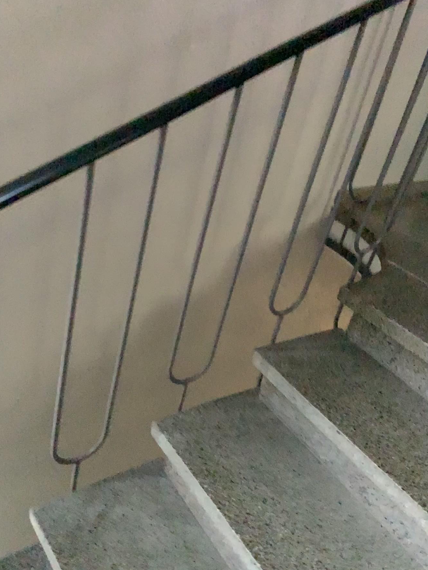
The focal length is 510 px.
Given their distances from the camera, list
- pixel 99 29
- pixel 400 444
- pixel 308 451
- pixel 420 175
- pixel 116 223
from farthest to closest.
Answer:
1. pixel 420 175
2. pixel 116 223
3. pixel 308 451
4. pixel 400 444
5. pixel 99 29

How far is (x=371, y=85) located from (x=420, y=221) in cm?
60

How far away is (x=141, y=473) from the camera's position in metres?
1.42

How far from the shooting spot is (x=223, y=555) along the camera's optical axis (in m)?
1.21

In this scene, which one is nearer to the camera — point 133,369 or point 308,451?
point 308,451

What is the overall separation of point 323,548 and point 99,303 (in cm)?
93

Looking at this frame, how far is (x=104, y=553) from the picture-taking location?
1.19 metres

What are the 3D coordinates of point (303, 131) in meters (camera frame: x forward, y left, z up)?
(1.86, -0.33, 0.56)

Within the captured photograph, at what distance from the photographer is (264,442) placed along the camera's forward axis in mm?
1388

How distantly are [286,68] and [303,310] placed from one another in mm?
1315

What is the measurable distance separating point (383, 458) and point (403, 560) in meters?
0.22

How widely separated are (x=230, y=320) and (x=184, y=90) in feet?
3.57

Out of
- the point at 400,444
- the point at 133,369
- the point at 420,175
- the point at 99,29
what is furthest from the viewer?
the point at 420,175

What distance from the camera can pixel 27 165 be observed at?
1194 mm

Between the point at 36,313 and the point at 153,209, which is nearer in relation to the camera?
the point at 36,313

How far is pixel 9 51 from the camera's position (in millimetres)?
1051

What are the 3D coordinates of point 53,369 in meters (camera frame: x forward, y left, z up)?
(1.60, 0.50, -0.26)

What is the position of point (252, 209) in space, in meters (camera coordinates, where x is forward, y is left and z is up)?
(1.58, -0.12, 0.23)

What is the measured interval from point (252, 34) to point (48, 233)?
82 centimetres

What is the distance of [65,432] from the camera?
1.74 m

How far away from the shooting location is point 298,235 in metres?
2.19

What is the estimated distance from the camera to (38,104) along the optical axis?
1.15 metres

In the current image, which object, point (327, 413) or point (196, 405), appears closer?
point (327, 413)
